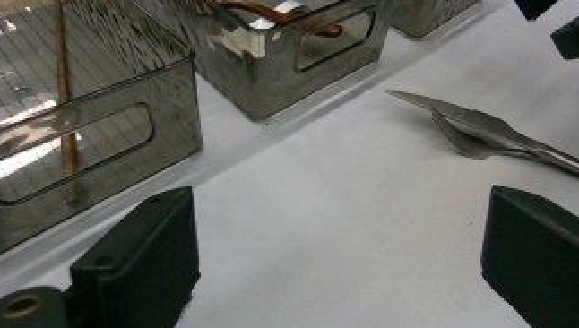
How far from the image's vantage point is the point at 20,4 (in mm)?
371

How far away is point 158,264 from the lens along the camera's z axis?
0.254 feet

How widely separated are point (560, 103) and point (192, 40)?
32.6 centimetres

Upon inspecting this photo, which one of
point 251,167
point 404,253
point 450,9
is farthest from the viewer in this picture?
point 450,9

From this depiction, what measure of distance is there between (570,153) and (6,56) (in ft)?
1.51

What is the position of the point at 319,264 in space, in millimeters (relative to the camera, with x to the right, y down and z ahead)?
(18, 59, 226)

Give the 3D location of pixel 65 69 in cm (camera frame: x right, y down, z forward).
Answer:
(-17.6, -7.4, 31.7)

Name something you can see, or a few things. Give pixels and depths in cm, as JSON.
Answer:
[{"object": "knife", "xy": [488, 128], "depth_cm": 29.1}]

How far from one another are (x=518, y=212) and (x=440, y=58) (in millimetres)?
328

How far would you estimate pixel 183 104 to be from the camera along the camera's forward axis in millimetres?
235

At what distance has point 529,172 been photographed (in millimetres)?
284

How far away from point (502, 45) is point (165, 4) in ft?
1.08

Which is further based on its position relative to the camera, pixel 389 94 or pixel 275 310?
pixel 389 94

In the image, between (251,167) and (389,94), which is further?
(389,94)

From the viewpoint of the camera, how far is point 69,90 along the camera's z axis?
30.2 centimetres

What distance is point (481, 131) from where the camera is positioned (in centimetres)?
29.0

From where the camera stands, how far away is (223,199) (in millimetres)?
251

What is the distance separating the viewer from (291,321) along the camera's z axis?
0.20 meters
